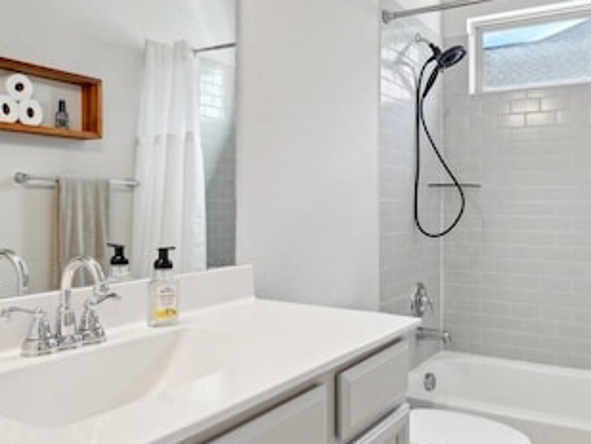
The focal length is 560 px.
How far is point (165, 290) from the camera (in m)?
1.27
